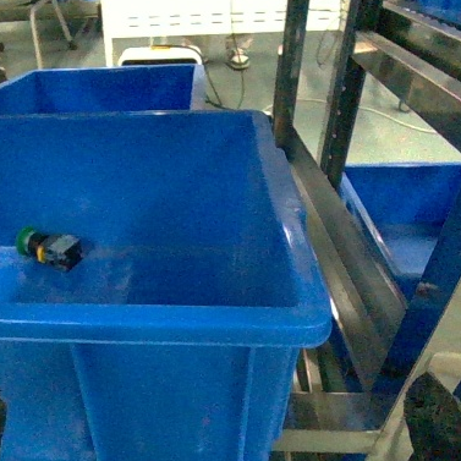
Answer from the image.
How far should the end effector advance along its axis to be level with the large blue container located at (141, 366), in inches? 6 in
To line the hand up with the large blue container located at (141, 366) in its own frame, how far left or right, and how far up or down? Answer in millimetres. Left by 21 mm, down by 111 mm
